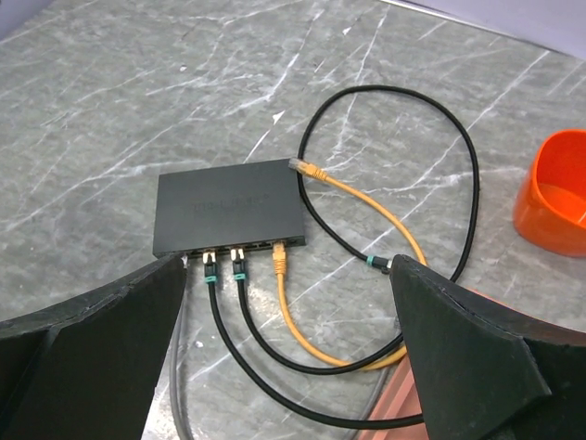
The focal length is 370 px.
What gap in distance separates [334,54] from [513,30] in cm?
26.8

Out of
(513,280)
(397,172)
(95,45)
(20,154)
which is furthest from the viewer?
(95,45)

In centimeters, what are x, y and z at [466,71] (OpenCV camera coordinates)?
(24.1, -20.5, 49.7)

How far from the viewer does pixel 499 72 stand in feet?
1.615

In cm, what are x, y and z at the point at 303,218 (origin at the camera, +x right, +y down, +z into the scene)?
(1.2, -0.2, 41.1)

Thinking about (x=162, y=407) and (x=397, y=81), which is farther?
(x=397, y=81)

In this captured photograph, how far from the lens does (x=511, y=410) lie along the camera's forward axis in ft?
0.211

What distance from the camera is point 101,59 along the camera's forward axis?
22.26 inches

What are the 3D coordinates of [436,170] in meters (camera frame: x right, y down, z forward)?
(0.170, -0.059, 0.428)

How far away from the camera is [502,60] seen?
50.2cm

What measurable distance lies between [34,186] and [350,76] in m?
0.440

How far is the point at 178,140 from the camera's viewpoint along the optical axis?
0.478m

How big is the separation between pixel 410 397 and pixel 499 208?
230 mm

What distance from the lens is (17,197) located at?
0.456m

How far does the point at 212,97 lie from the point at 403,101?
0.261m

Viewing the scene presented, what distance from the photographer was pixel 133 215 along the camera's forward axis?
1.410ft

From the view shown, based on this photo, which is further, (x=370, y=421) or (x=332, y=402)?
(x=332, y=402)

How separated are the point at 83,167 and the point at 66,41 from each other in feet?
0.904

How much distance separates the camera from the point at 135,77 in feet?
1.772

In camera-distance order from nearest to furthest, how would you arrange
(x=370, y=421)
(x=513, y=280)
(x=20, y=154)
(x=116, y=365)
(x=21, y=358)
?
(x=21, y=358) → (x=116, y=365) → (x=370, y=421) → (x=513, y=280) → (x=20, y=154)

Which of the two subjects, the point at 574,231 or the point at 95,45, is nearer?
the point at 574,231

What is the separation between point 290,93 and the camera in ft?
1.646

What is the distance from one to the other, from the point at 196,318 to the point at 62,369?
0.305 metres
